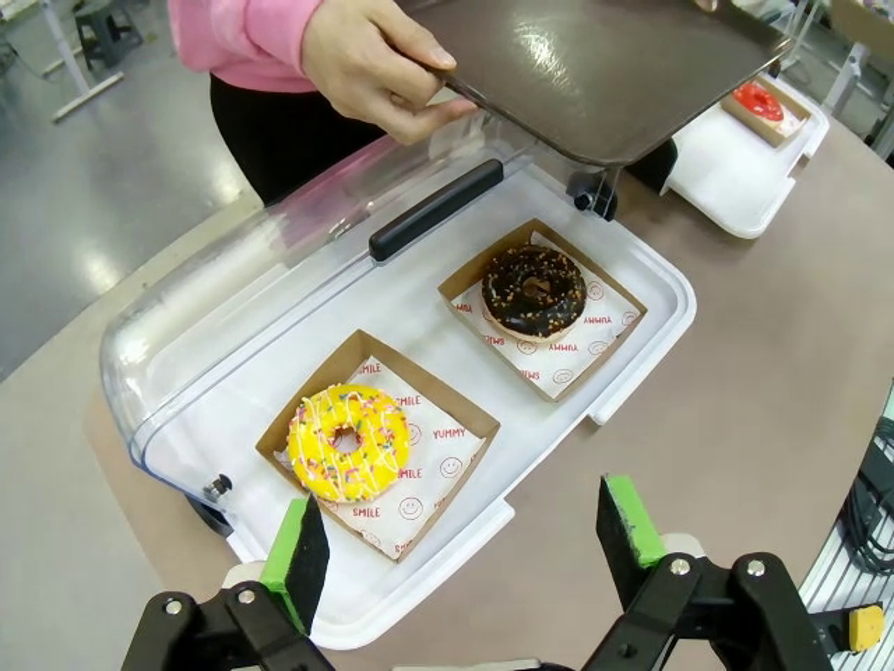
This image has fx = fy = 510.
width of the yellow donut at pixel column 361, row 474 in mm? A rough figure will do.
91 mm
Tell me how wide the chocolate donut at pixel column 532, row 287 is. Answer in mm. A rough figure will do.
92 mm
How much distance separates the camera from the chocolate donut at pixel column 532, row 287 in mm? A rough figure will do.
436 mm
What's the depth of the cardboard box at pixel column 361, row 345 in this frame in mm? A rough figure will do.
413 mm
